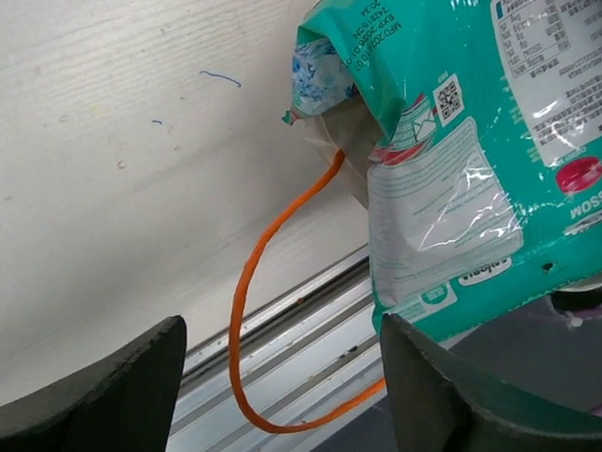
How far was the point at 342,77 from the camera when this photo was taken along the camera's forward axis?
16.9 centimetres

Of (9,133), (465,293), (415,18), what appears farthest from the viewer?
(9,133)

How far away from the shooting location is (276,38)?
0.909 ft

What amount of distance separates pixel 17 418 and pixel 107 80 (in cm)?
21.5

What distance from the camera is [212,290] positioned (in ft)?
0.921

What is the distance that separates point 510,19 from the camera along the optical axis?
150mm

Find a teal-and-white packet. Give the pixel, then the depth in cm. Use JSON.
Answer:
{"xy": [490, 160], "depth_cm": 15.7}

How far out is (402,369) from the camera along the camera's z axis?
0.114 meters

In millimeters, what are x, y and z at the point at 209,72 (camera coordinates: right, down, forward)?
(-52, -87, 266)

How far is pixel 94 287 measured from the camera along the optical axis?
257mm

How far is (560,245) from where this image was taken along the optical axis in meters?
0.165

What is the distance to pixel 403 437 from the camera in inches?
4.47

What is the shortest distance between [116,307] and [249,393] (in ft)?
0.329

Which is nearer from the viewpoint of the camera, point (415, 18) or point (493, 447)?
point (493, 447)

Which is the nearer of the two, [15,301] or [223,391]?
[15,301]

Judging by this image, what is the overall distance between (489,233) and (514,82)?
5.1 centimetres

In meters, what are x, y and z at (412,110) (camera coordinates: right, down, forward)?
(0.034, -0.036, 0.142)

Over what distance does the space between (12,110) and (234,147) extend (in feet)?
0.376
